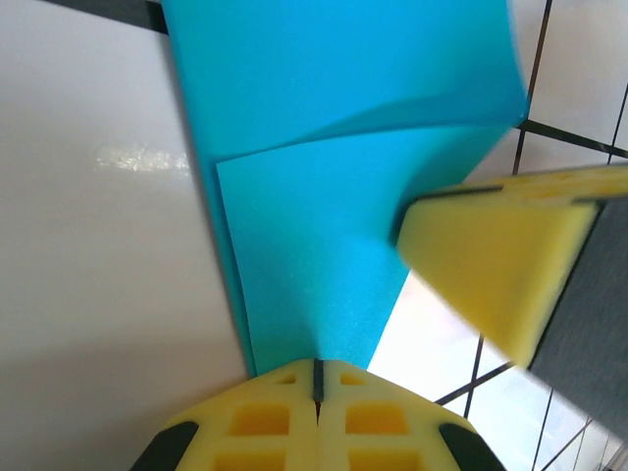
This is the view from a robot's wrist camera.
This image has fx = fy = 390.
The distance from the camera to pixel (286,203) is 0.08 metres.
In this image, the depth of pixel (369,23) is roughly 0.08 metres.
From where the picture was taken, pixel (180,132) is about 0.06 metres away.
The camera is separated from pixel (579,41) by 0.14 metres.
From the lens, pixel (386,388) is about 0.08 metres away.
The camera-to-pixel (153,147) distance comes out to 0.06 metres.
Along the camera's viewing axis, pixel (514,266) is 0.08 metres out.
